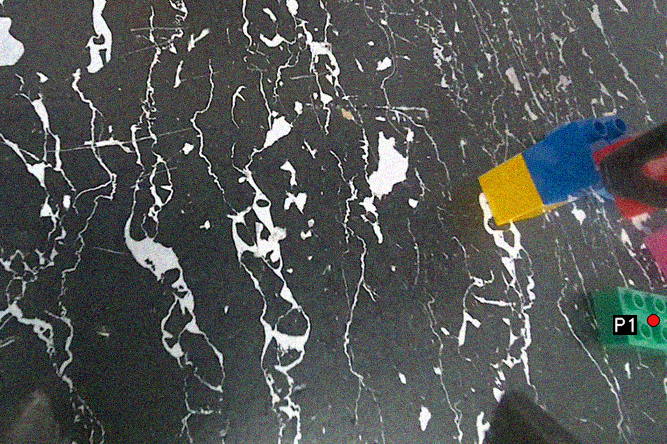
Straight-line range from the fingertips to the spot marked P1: 29.5 cm.
